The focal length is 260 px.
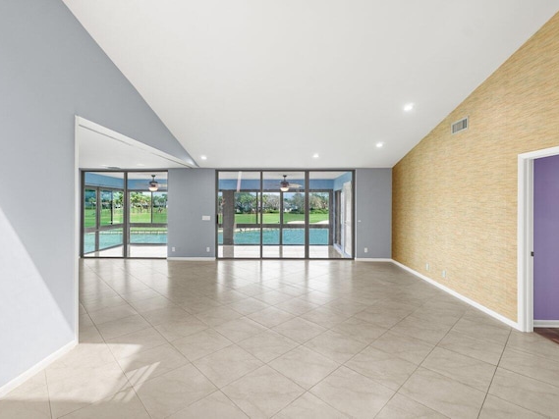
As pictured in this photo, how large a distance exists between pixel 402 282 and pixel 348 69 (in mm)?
4062

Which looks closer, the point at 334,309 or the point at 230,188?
the point at 334,309

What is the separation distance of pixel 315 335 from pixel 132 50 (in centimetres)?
398

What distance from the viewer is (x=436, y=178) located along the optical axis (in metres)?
5.00

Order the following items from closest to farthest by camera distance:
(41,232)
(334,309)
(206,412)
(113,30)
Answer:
(206,412), (41,232), (113,30), (334,309)

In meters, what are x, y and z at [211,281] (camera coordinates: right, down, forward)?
(-1.35, 1.43, 5.24)

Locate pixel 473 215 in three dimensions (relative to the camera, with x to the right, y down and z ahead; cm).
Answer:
(294, 9, 401)

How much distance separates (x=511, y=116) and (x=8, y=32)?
527 cm

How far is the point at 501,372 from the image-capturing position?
232cm

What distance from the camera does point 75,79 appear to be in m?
2.71

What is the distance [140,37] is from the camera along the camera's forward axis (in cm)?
295

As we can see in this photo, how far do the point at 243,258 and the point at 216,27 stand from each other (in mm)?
5577

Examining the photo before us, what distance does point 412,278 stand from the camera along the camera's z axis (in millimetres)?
5543

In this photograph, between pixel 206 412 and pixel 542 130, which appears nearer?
pixel 206 412

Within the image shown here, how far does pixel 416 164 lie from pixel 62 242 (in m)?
6.23

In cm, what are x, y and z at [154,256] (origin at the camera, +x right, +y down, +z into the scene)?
(-358, 135, 751)

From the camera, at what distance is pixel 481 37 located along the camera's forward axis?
120 inches

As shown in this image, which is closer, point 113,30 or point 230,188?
point 113,30

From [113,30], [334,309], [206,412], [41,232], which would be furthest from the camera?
[334,309]

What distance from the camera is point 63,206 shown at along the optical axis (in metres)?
2.61

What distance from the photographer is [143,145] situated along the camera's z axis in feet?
13.6

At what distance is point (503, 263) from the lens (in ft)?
11.3

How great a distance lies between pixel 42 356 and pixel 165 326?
1.14 metres
